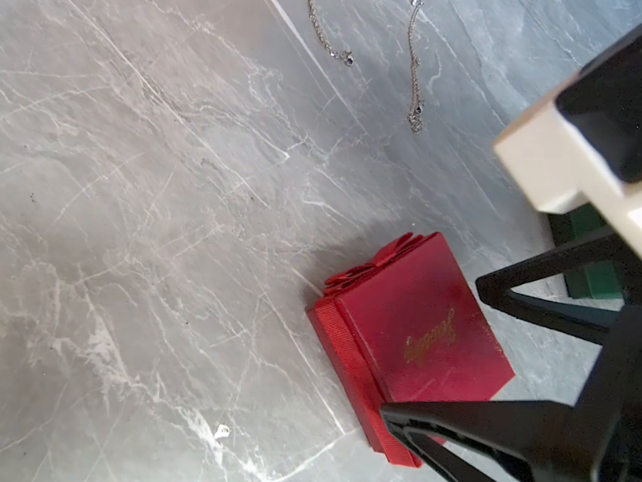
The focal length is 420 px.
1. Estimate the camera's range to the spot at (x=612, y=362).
15.6 cm
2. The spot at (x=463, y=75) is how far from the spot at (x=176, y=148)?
26.6 cm
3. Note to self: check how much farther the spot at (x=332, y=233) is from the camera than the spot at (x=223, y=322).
5.9 cm
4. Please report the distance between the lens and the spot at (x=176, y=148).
22.1 cm
